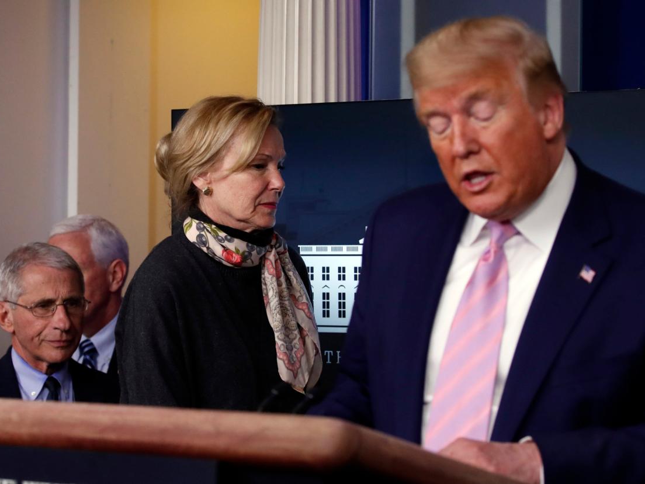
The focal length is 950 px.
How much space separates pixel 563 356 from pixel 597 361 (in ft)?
0.17

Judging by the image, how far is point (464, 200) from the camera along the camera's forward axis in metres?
1.59

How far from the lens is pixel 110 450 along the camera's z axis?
0.99 metres

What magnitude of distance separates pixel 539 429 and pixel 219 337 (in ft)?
4.54

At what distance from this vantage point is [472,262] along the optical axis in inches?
66.7

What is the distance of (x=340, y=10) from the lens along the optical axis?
179 inches

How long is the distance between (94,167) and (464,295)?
395cm

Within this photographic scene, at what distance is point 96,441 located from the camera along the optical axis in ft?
3.22

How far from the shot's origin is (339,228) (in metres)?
4.06

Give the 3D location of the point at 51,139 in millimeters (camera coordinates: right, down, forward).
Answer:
(-1451, -546, 5098)

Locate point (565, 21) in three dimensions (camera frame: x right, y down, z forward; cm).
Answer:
(101, -92, 394)

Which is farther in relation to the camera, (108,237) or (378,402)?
(108,237)

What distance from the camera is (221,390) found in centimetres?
269

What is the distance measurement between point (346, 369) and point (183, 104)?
13.2 ft

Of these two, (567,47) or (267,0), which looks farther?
(267,0)

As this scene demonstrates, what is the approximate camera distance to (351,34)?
457cm

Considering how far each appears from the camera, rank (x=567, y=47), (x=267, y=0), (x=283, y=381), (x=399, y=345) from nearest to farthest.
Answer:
(x=399, y=345), (x=283, y=381), (x=567, y=47), (x=267, y=0)

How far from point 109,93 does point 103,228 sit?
1.15 m

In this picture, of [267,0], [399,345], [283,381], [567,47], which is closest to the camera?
[399,345]

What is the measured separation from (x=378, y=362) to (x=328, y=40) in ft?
9.94

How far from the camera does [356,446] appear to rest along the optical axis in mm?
907

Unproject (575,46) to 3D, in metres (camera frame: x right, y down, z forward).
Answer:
(1.05, -0.81, 3.93)

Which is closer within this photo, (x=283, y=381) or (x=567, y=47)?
(x=283, y=381)
